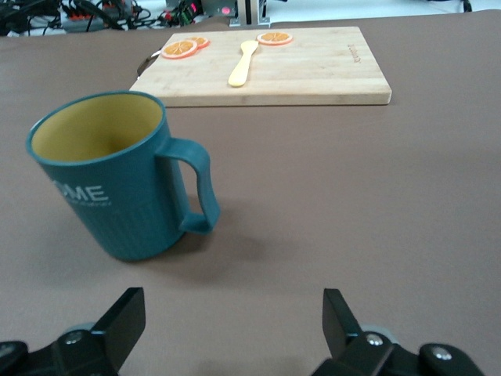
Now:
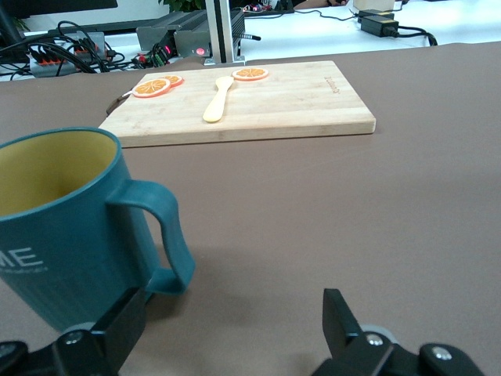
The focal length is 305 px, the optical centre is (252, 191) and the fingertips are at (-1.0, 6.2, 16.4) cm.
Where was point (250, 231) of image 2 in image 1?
[266, 187]
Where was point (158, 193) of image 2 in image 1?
[195, 149]
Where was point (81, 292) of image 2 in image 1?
[133, 224]
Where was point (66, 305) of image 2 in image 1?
[122, 233]
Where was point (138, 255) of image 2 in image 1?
[175, 199]
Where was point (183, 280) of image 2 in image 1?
[211, 222]
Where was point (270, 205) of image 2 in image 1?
[285, 166]
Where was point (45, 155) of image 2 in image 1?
[100, 114]
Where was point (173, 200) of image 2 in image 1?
[206, 156]
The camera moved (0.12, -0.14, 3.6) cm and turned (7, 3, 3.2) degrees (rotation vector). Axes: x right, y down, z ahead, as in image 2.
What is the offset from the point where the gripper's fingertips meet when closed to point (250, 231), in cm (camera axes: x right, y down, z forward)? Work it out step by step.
Same point in image 1: (266, 187)
Lens distortion: small
Without the rotation = (266, 187) rotated by (-7, -3, -3.2) degrees = (251, 224)
Parallax in y = 224 - 231 = -7 px, too small to triangulate
Estimated depth ~ 23.7 cm
Right of the camera = (x - centre x) * depth / focal length = (250 - 252) * 23.7 / 305 = -0.2 cm
Down from the camera = (y - centre y) * depth / focal length = (231 - 191) * 23.7 / 305 = 3.1 cm
Offset = (right, down, depth) - fingertips = (-0.2, 3.1, 23.7) - (-1.0, 6.2, 16.4) = (0.8, -3.1, 7.3) cm
Between the fingers? no
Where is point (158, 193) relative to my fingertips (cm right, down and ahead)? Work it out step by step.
Same point in image 1: (195, 149)
Lens distortion: small
Without the rotation = (195, 149) rotated by (-7, -3, -3.2) degrees = (178, 190)
Parallax in x = 178 - 158 = 20 px
Pixels from centre = 178 - 252 = -74 px
Depth = (focal length * move right - pixels from centre * move ahead) / parallax = (305 * 0.12 - (-74) * 3.6) / 20 = (36.6 - (-266.4)) / 20 = 303 / 20 = 15.2 cm
Right of the camera = (x - centre x) * depth / focal length = (158 - 252) * 15.2 / 305 = -4.7 cm
Down from the camera = (y - centre y) * depth / focal length = (193 - 191) * 15.2 / 305 = 0.1 cm
Offset = (right, down, depth) - fingertips = (-4.7, 0.1, 15.2) - (-1.0, 6.2, 16.4) = (-3.7, -6.1, -1.2) cm
Between the fingers? no
